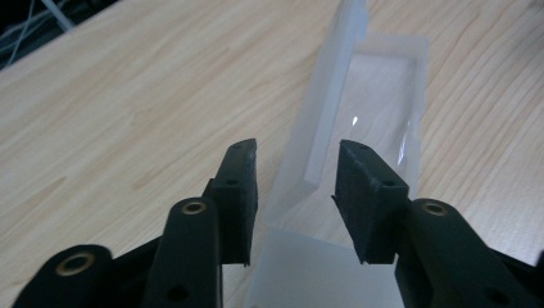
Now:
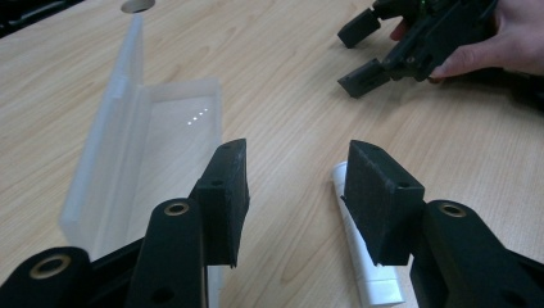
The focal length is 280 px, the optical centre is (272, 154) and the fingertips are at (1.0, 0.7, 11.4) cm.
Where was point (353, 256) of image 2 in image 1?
out of view
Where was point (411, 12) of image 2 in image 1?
out of view
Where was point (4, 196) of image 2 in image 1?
[164, 177]
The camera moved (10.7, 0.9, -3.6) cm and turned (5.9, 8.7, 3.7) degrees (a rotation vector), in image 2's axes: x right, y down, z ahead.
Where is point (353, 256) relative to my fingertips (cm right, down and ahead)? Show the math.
Match in image 1: out of view, so can't triangulate
Depth ~ 16.8 cm
Right of the camera = (x - centre x) * depth / focal length = (353 - 272) * 16.8 / 280 = 4.9 cm
Down from the camera = (y - centre y) * depth / focal length = (256 - 154) * 16.8 / 280 = 6.1 cm
Offset = (right, down, depth) - fingertips = (4.9, 6.1, 16.8) - (1.0, 0.7, 11.4) = (3.9, 5.4, 5.4) cm
If I closed now, would that point be between the fingertips? no
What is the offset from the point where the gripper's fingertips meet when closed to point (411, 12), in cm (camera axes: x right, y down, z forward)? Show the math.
Match in image 1: out of view, so can't triangulate
Depth ~ 25.7 cm
Right of the camera ~ 12.9 cm
Down from the camera ~ -13.2 cm
Offset = (right, down, depth) - fingertips = (12.9, -13.2, 25.7) - (1.0, 0.7, 11.4) = (11.9, -13.9, 14.3) cm
If I closed now, would that point be between the fingertips? no
